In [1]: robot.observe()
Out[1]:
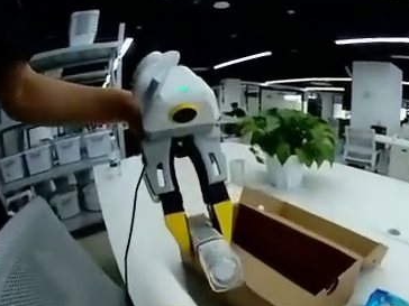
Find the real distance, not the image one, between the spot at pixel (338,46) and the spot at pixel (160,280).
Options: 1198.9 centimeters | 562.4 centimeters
562.4 centimeters
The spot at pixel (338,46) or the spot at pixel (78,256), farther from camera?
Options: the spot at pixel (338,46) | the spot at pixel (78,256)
the spot at pixel (338,46)
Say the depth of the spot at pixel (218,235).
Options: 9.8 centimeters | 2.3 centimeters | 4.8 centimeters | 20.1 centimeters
20.1 centimeters
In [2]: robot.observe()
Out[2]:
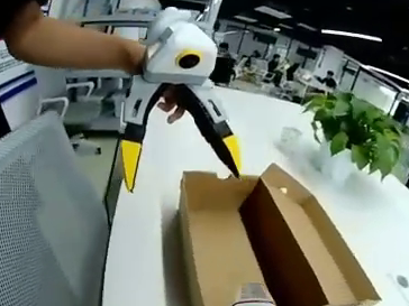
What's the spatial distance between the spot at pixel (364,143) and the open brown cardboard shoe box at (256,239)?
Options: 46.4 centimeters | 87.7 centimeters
46.4 centimeters
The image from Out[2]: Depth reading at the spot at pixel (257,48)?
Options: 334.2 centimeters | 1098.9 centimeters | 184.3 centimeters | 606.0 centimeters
606.0 centimeters
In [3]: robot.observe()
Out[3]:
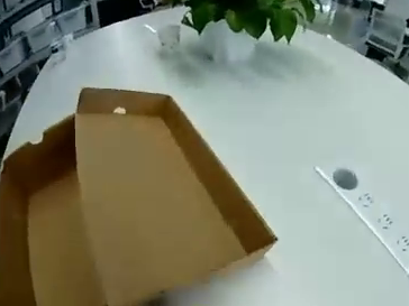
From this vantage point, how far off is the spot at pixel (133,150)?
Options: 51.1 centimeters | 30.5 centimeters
30.5 centimeters
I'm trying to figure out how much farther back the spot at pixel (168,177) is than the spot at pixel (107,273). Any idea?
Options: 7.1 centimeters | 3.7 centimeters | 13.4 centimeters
13.4 centimeters
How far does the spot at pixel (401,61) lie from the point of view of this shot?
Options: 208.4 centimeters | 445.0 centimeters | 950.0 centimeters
208.4 centimeters
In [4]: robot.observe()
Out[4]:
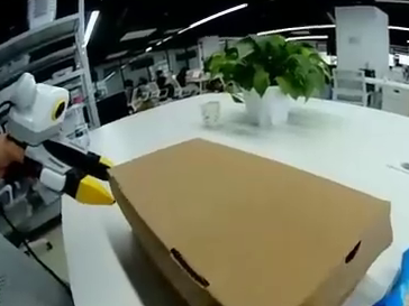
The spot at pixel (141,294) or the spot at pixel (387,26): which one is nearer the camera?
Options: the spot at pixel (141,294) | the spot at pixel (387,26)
the spot at pixel (141,294)
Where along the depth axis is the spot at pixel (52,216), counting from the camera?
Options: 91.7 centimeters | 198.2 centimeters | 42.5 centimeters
198.2 centimeters
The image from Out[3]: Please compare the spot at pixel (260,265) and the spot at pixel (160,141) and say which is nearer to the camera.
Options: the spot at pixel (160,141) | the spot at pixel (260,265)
the spot at pixel (260,265)
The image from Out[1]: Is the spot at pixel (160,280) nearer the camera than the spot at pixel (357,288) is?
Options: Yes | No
No
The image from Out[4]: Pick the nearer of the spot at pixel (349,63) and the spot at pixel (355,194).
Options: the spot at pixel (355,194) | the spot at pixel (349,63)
the spot at pixel (355,194)
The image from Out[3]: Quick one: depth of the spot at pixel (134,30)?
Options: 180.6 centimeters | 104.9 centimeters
104.9 centimeters
